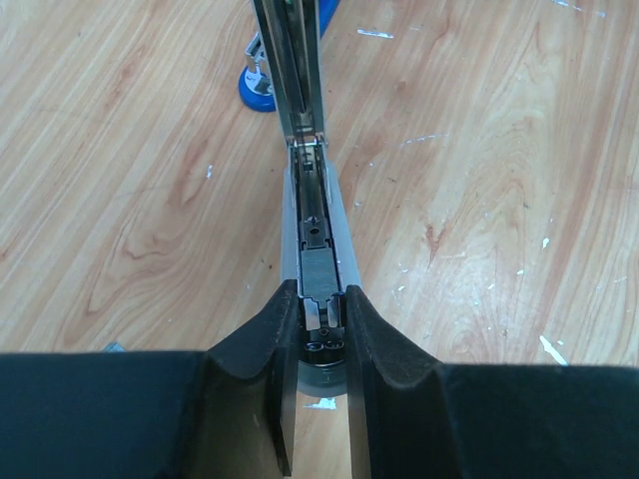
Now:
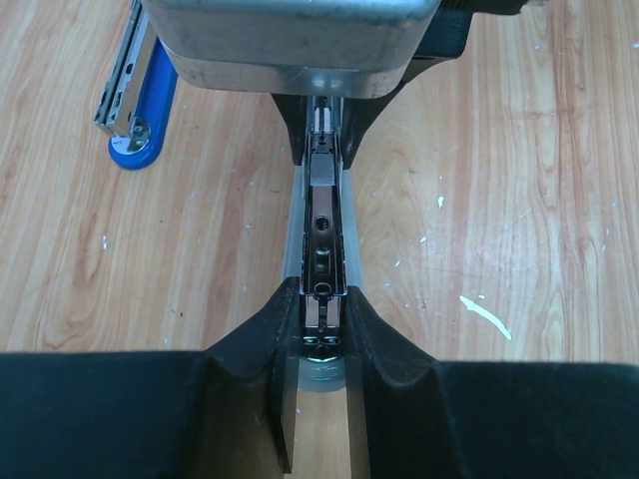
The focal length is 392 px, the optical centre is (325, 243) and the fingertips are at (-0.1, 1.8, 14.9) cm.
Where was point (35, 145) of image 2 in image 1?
[161, 51]
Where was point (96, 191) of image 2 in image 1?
[213, 118]
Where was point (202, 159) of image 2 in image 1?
[327, 124]
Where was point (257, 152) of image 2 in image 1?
[383, 136]
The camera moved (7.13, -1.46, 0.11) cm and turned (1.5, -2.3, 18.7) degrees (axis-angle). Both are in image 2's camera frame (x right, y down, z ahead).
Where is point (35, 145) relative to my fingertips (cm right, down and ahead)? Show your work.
In image 1: (161, 51)
Lens distortion: small
Corrected for the turn = (161, 51) rotated by (-1.5, 2.3, -18.7) degrees = (131, 125)
Disparity in x = 131 - 35 = 96 px
Pixels from centre = 131 - 325 = -194 px
Depth = (focal length * move right - pixels from centre * move ahead) / disparity = (392 * 7.13 - (-194) * 0.11) / 96 = (2794.96 - (-21.34)) / 96 = 2816.3 / 96 = 29.3 cm
Right of the camera ≈ -22.1 cm
Down from the camera ≈ -7.4 cm
From the fingertips = (right, down, depth) - fingertips = (-22.1, -7.4, 29.3) - (-0.1, 1.8, 14.9) = (-22.0, -9.2, 14.4) cm
Between the fingers? no
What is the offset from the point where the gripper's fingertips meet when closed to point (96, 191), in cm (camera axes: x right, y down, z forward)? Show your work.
In image 1: (213, 118)
Lens distortion: small
Corrected for the turn = (213, 118) rotated by (-1.5, 2.3, -18.7) degrees = (199, 170)
Disparity in x = 199 - 96 = 103 px
Pixels from centre = 199 - 325 = -126 px
Depth = (focal length * move right - pixels from centre * move ahead) / disparity = (392 * 7.13 - (-126) * 0.11) / 103 = (2794.96 - (-13.86)) / 103 = 2808.82 / 103 = 27.3 cm
Right of the camera ≈ -16.2 cm
Down from the camera ≈ -3.7 cm
From the fingertips = (right, down, depth) - fingertips = (-16.2, -3.7, 27.3) - (-0.1, 1.8, 14.9) = (-16.1, -5.5, 12.4) cm
Between the fingers? no
